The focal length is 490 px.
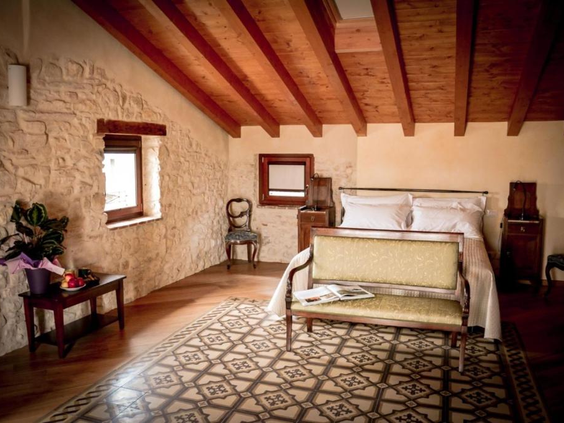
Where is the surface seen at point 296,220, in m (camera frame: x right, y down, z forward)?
(0.20, 0.13, 7.03)

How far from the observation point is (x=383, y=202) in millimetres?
6298

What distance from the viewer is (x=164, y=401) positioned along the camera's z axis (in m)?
3.14

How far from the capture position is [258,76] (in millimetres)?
5581

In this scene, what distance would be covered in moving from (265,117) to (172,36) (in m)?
1.86

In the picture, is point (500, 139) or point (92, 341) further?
point (500, 139)

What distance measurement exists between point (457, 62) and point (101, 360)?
13.1 ft

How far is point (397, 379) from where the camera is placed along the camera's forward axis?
3.47m

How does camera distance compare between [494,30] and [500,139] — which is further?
[500,139]

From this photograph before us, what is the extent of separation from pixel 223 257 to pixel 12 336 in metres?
3.53

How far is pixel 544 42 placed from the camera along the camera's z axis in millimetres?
4091

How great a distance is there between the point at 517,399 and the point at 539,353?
928mm

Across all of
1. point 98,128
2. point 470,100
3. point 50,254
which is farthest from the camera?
point 470,100

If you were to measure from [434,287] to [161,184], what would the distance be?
324 cm

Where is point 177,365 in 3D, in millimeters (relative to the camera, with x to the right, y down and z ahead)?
(-782, 1153, 3672)

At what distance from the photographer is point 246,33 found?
4408 millimetres

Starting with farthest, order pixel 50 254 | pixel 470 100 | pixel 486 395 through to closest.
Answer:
1. pixel 470 100
2. pixel 50 254
3. pixel 486 395

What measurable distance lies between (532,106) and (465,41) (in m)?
1.97

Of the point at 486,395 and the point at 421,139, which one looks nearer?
the point at 486,395

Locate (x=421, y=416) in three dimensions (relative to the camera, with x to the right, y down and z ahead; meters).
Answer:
(0.84, 1.24, 2.99)

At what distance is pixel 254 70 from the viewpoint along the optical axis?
5436 millimetres

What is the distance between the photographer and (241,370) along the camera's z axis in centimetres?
358

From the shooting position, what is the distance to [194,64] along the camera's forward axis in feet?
17.8
